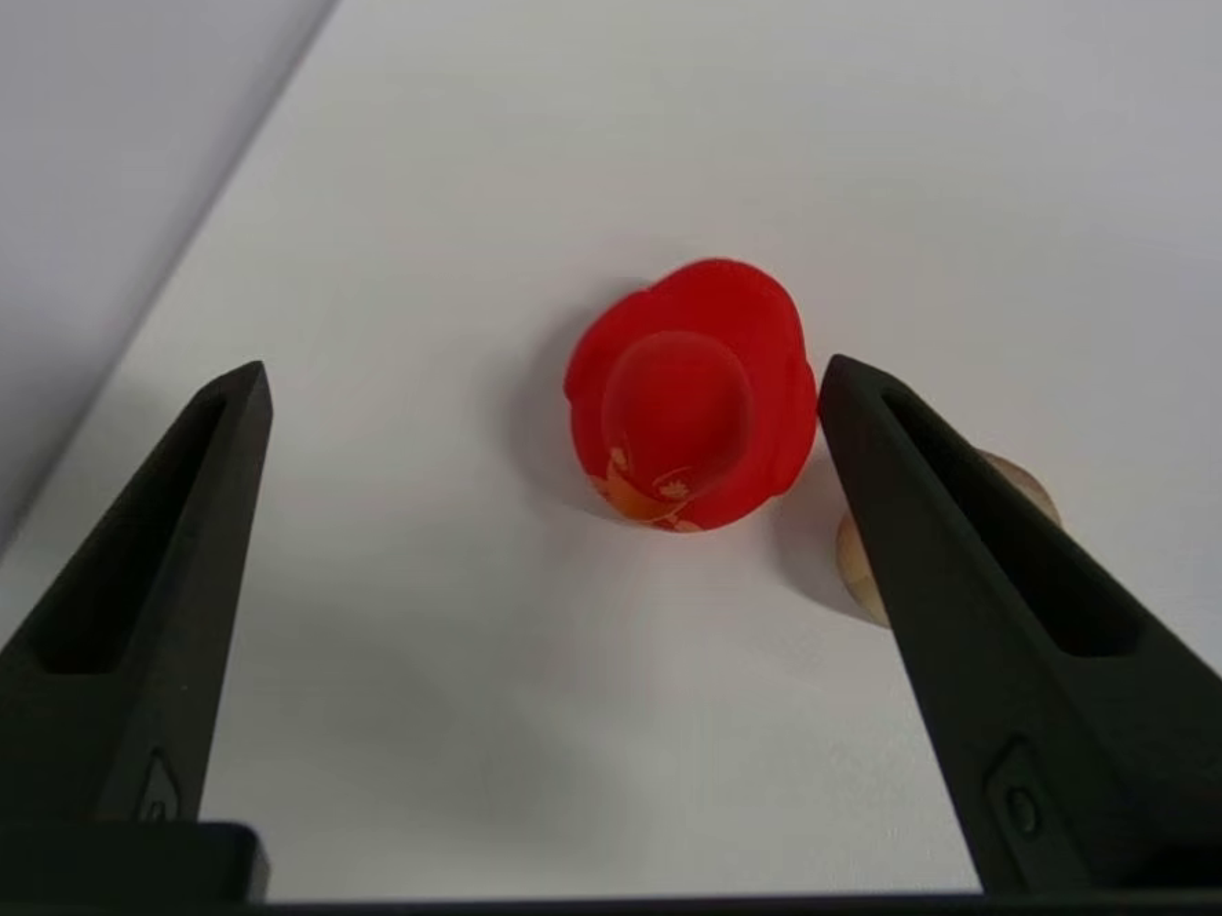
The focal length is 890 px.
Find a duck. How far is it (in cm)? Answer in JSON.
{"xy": [690, 396], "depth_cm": 15.3}
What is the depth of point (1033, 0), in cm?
20.4
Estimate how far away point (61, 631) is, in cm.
8.0
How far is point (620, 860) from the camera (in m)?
0.172
